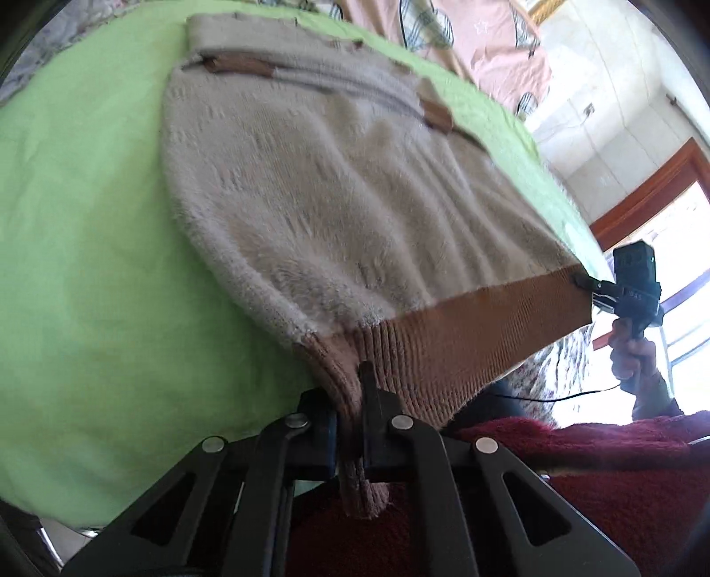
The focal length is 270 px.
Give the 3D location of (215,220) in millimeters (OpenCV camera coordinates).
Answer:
(-65, -38, 118)

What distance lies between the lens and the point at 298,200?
0.152 m

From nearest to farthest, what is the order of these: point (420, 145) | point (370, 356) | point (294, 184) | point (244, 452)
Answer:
point (244, 452) → point (370, 356) → point (294, 184) → point (420, 145)

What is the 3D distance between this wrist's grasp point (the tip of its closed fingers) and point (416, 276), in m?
0.071

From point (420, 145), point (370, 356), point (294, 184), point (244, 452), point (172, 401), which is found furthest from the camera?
point (420, 145)

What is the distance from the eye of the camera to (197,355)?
98 millimetres

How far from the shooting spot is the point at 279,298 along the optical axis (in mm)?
111

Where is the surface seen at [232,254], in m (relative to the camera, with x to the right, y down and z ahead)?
(-0.052, -0.019, 0.113)

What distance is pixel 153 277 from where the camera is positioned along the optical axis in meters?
0.102

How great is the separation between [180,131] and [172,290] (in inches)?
4.48

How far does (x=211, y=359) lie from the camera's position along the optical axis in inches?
3.93

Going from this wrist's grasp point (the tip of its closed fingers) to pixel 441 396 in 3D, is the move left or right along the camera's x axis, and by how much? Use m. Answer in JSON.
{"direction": "right", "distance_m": 0.050}

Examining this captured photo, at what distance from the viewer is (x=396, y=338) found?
0.436ft

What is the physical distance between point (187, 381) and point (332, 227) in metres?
0.111

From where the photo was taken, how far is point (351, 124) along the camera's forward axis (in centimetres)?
21.8

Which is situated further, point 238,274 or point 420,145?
point 420,145

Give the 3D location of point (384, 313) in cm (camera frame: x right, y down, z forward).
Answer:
(1.8, 0.8, 13.8)

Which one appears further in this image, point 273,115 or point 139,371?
point 273,115

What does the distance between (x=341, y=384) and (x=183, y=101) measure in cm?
22.5

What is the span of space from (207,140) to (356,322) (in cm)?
14.6

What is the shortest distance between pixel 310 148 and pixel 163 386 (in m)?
0.172

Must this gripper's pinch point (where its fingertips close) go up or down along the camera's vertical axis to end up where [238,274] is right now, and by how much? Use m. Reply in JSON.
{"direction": "up", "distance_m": 0.044}

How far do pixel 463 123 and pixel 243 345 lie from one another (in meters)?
0.597

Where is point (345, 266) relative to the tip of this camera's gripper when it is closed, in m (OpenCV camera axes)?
(-0.002, -0.052, 0.015)

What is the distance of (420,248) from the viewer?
0.181 meters

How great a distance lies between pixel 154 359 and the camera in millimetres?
94

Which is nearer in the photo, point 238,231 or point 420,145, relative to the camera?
point 238,231
